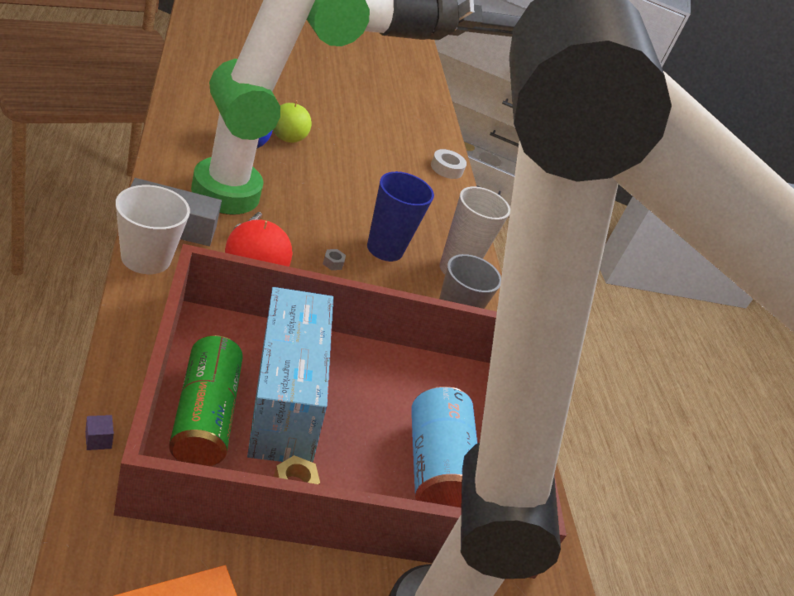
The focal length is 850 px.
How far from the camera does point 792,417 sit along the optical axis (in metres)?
2.56

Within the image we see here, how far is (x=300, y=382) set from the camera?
80.0 centimetres

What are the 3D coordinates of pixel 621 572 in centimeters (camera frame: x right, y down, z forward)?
(51.0, 62.2, 193.1)

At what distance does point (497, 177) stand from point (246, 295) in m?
2.00

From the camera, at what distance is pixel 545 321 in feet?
1.60

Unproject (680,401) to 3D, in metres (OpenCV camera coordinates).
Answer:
(0.818, 0.300, 2.455)

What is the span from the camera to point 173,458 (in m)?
0.81

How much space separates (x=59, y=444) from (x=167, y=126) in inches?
33.17

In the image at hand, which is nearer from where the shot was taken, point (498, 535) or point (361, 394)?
point (498, 535)

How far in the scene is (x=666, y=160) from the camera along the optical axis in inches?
16.10

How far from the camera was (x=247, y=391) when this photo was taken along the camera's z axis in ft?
2.93

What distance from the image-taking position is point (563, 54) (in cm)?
37.5

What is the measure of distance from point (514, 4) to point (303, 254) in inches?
70.44

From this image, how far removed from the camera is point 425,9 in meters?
1.04

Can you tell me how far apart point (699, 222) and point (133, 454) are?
0.50 metres

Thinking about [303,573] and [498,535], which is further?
[303,573]

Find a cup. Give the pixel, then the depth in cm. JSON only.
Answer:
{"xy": [397, 213], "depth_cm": 108.0}

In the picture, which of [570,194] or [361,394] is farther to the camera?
[361,394]
